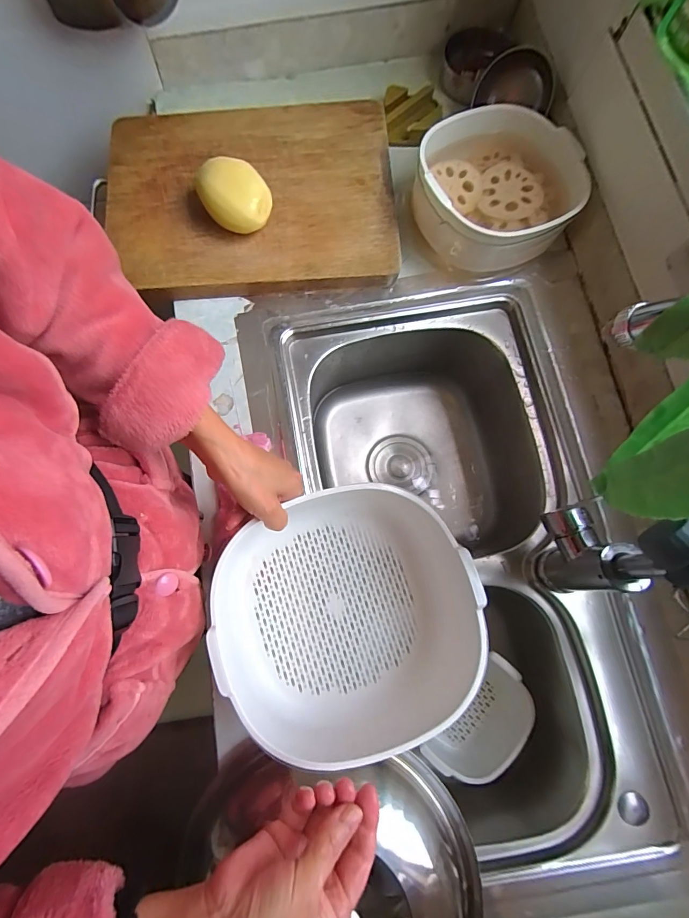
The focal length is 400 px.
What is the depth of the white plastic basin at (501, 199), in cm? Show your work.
Endpoints: (411, 189), (591, 189)
Physical size ≈ 24.5 cm
Size in pixels = 591 − 411 = 180 px
Depth = focal length × physical size ÷ size in pixels = 400 × 24.5 ÷ 180 = 54.4 cm
